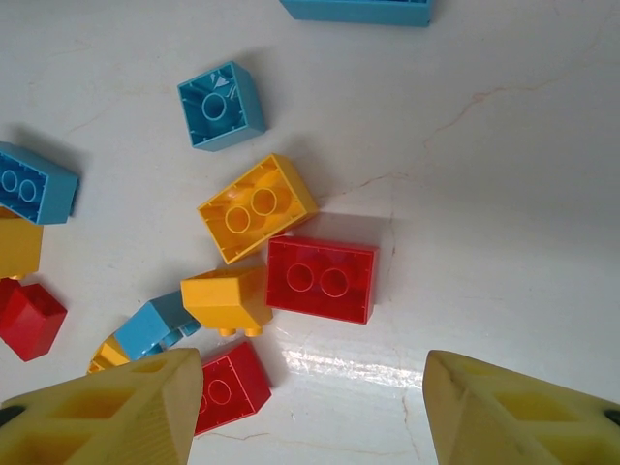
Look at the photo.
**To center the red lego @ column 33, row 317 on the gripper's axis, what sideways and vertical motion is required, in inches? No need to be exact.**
Aligning the claw with the red lego @ column 33, row 317 in the tool frame takes 7 inches to the left and 3 inches down.

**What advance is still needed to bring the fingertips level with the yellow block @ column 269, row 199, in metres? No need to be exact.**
The gripper's remaining advance to be level with the yellow block @ column 269, row 199 is 0.10 metres.

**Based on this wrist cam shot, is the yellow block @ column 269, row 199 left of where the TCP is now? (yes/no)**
yes

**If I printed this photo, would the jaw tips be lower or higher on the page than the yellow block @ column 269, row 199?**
In the photo, the jaw tips appear lower than the yellow block @ column 269, row 199.

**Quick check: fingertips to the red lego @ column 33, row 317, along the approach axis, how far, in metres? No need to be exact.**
Along where the gripper points, the separation between its tips and the red lego @ column 33, row 317 is 0.12 metres.

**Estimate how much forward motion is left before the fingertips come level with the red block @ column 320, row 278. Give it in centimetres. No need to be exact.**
The forward distance from the fingertips along the gripper's pointing direction to the red block @ column 320, row 278 is 7 centimetres.

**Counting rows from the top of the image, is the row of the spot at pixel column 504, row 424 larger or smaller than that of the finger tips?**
The row number is larger for the spot at pixel column 504, row 424.

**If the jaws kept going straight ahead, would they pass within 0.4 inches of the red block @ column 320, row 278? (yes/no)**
no

